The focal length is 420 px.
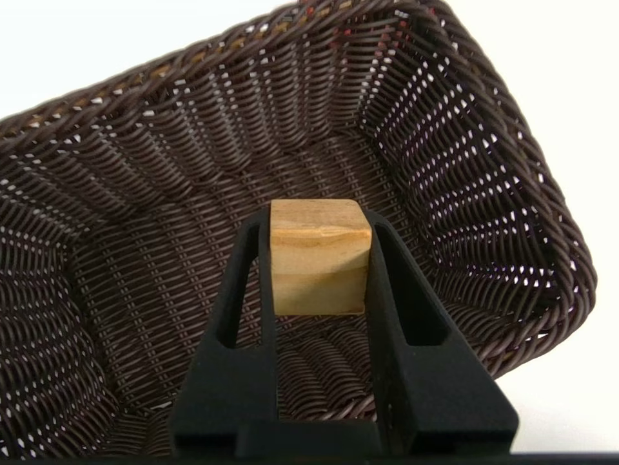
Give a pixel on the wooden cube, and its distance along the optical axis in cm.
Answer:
[320, 258], 10.5 cm

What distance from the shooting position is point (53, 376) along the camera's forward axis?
22.4 cm

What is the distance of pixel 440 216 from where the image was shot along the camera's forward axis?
0.268 metres

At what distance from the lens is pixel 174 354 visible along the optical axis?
10.60 inches

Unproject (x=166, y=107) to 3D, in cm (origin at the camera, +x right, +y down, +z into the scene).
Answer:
(-7.6, -6.6, 21.4)

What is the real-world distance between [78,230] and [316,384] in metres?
0.185

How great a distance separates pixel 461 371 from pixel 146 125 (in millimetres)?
201

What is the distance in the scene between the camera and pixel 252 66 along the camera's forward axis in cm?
21.8

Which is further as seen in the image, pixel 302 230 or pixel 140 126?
pixel 140 126

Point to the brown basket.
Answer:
(544, 213)

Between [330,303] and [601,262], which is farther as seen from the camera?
[601,262]

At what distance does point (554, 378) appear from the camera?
300mm

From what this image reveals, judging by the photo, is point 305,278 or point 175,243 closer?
point 305,278

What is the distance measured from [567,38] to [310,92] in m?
0.216

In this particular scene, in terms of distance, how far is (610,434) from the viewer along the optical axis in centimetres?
30.0

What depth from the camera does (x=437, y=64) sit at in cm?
22.7

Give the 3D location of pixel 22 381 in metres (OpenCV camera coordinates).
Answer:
(-0.149, 0.077, 0.203)

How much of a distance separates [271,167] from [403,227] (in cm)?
10.0

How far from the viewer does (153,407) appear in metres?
0.263
